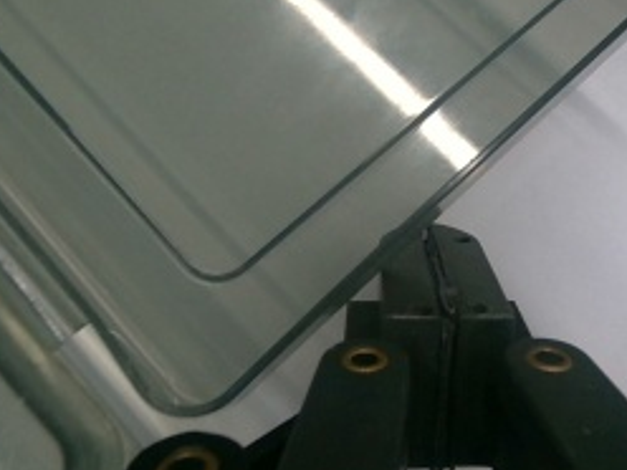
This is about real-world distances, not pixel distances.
The Euclidean distance from the spot at (441, 433) to the spot at (428, 312) measures 1.7 cm.
Measured from the camera, the closer of the spot at (466, 390) and the spot at (552, 324) is the spot at (466, 390).
Relative to the camera, the spot at (441, 433) sits at a depth of 7.7 cm.
Of the spot at (605, 397) and the spot at (428, 312), the one sitting further away is the spot at (428, 312).
The camera sees the spot at (587, 279) at a depth of 11.7 cm.
The camera is separated from the spot at (476, 456) by 7.6 cm.
